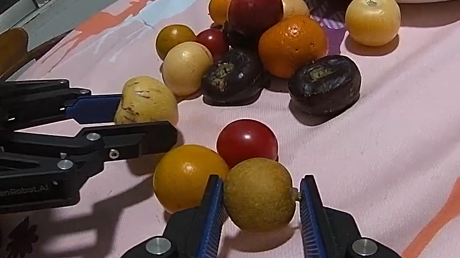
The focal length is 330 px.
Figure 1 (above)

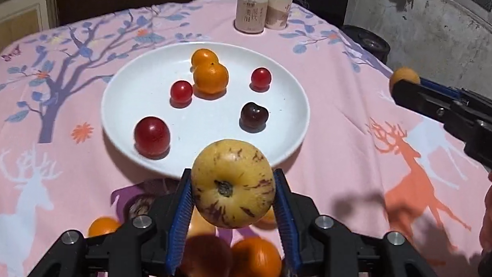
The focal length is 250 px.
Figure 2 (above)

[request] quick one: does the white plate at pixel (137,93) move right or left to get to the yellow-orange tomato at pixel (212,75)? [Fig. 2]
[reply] right
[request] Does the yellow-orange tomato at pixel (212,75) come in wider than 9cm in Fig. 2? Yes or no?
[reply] no
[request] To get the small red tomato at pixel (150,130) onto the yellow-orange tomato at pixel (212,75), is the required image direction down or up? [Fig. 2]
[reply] up
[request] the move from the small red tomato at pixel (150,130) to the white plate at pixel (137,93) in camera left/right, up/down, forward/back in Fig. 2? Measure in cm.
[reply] left: 4.9cm / up: 4.5cm / forward: 8.2cm
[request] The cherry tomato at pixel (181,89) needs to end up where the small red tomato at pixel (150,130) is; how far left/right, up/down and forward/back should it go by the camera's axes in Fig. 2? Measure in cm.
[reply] left: 1.6cm / down: 4.8cm / back: 7.1cm
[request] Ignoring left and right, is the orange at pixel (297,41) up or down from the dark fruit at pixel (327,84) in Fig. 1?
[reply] up
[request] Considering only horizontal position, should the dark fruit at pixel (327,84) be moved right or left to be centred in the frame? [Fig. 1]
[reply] left
